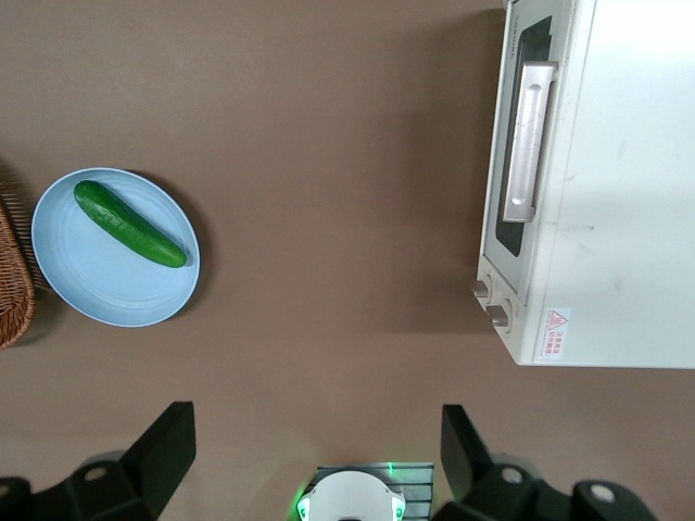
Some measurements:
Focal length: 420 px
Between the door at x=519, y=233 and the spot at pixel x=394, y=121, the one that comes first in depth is the door at x=519, y=233.
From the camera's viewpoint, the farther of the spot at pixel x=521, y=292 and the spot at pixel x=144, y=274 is the spot at pixel x=144, y=274.
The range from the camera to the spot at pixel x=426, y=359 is 64.4 cm.
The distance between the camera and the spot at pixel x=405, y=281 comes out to 60.1 cm.
